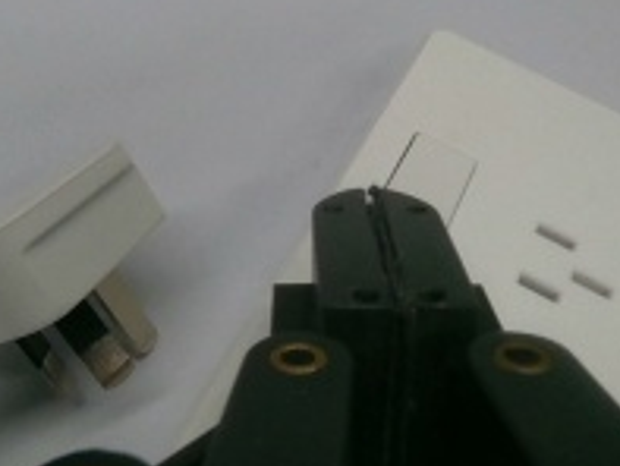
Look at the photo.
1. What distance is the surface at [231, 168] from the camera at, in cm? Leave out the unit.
15.7
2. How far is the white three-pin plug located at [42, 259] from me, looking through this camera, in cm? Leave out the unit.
9.8
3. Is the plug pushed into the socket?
No, the plug is lying apart from the socket.
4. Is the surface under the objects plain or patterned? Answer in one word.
Plain
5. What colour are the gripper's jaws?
Black
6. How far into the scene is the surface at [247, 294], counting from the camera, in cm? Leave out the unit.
14.2
